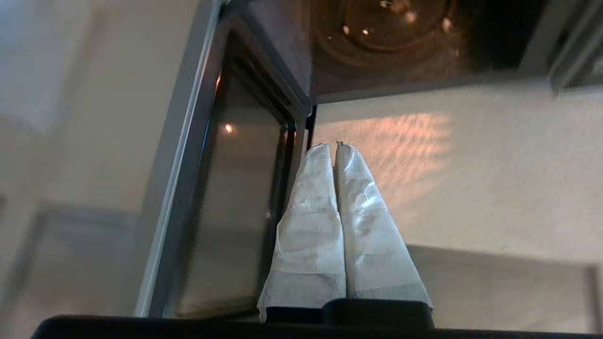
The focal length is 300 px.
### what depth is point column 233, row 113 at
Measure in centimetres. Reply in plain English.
Point column 233, row 113 is at a depth of 39.2 centimetres.

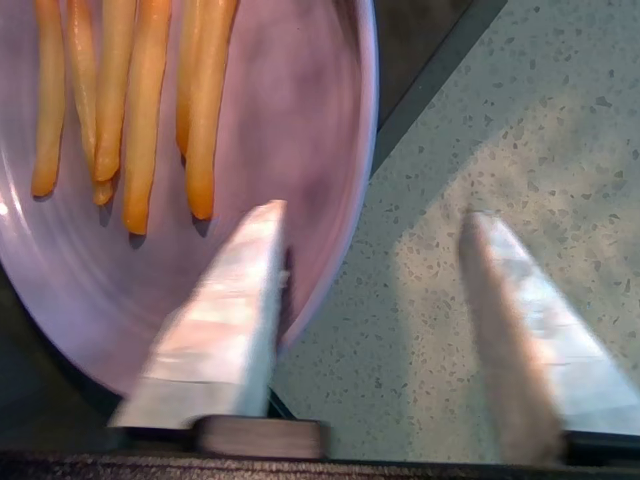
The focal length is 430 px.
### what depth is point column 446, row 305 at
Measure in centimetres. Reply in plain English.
Point column 446, row 305 is at a depth of 20.1 centimetres.

